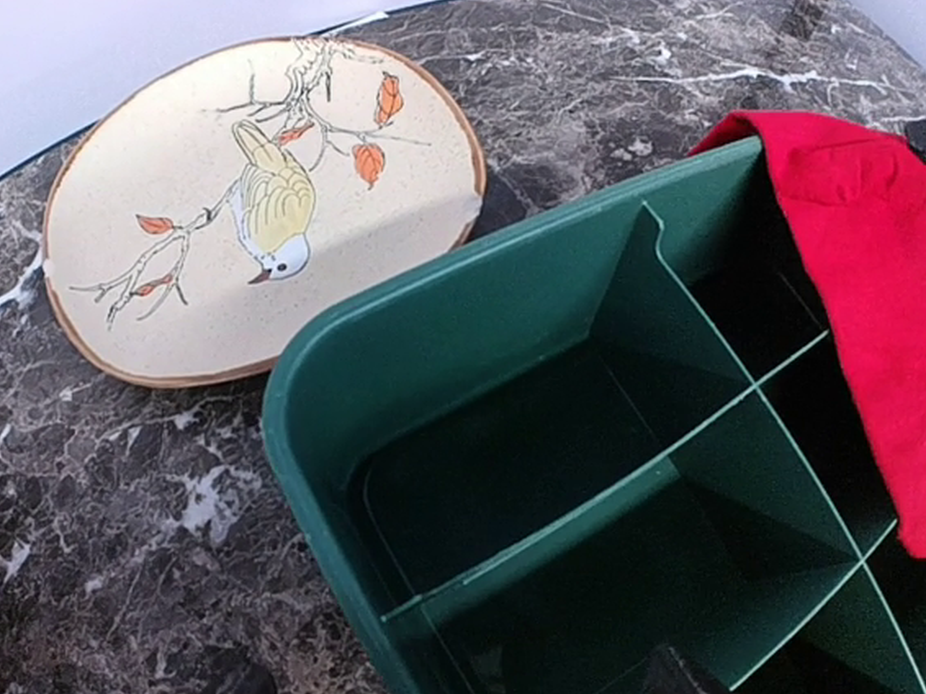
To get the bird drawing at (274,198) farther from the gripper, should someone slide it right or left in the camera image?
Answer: Left.
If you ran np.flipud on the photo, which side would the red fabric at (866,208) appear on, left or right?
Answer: Right.
